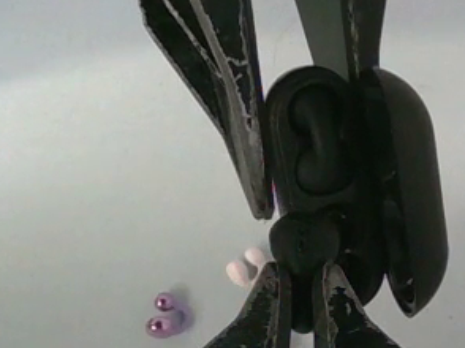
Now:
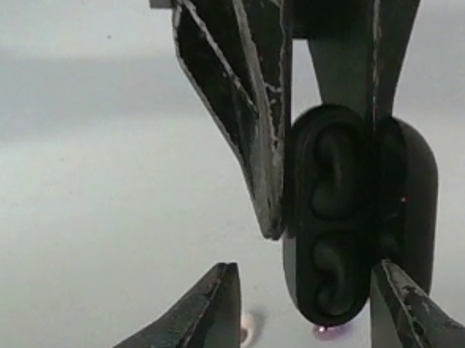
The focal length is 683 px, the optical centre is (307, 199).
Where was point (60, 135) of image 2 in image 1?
[61, 70]
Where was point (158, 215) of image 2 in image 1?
[165, 151]
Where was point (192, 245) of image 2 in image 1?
[200, 181]
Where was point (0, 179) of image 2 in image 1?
[3, 119]
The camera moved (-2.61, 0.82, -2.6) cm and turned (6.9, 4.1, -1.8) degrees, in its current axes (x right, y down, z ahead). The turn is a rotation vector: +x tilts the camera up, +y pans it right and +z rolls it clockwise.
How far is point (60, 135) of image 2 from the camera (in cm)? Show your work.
Same point in image 1: (61, 70)
Lens distortion: small
Corrected for the turn = (61, 70) rotated by (-6.9, -4.1, 1.8) degrees = (12, 143)
Parallax in x = 12 − 60 = -48 px
Pixels from centre = 12 − 307 = -295 px
Depth = (focal length × move right − pixels from centre × move ahead) ÷ parallax = (683 × (-2.61) − (-295) × (-2.6)) ÷ (-48) = (-1782.63 − 767) ÷ (-48) = -2549.63 ÷ (-48) = 53.1 cm
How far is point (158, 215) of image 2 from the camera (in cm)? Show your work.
Same point in image 1: (165, 151)
Lens distortion: small
Corrected for the turn = (165, 151) rotated by (-6.9, -4.1, 1.8) degrees = (114, 228)
Parallax in x = 114 − 158 = -44 px
Pixels from centre = 114 − 307 = -193 px
Depth = (focal length × move right − pixels from centre × move ahead) ÷ parallax = (683 × (-2.61) − (-193) × (-2.6)) ÷ (-44) = (-1782.63 − 501.8) ÷ (-44) = -2284.43 ÷ (-44) = 51.9 cm
